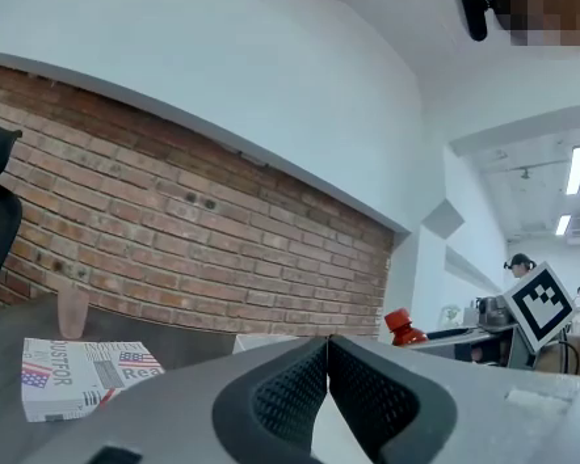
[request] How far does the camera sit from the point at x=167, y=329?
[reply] Depth: 0.587m.
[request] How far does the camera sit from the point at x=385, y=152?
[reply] Depth: 1.024m.
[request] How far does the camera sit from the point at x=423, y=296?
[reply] Depth: 1.006m.
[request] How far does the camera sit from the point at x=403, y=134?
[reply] Depth: 1.156m.
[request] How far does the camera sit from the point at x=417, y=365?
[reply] Depth: 0.061m.
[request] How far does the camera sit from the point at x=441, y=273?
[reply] Depth: 1.136m.
